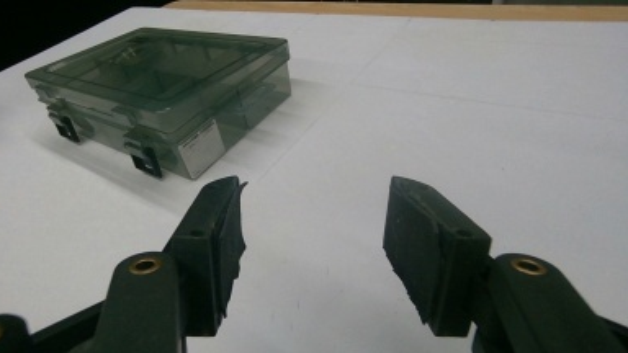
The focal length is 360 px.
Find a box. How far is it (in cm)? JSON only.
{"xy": [118, 108], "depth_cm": 23.4}
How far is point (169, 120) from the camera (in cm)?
21.7
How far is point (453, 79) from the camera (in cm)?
28.6
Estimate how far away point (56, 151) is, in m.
0.316
